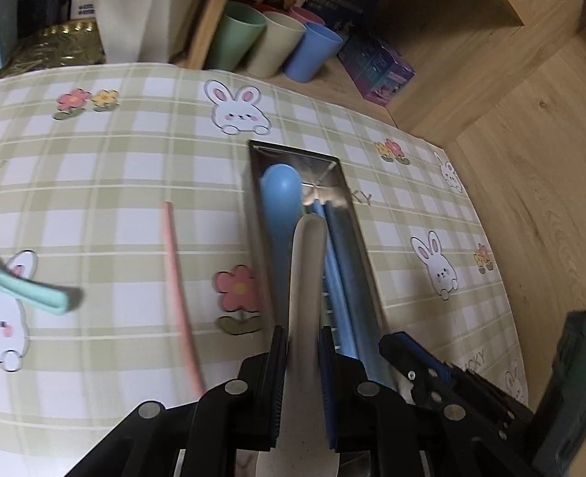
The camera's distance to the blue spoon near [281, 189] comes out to 24.6 cm.
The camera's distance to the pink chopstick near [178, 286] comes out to 19.5 cm.
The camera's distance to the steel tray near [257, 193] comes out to 21.4 cm.
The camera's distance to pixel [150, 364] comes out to 16.0 cm.
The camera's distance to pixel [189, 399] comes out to 16.0 cm.
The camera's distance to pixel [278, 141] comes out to 31.5 cm.
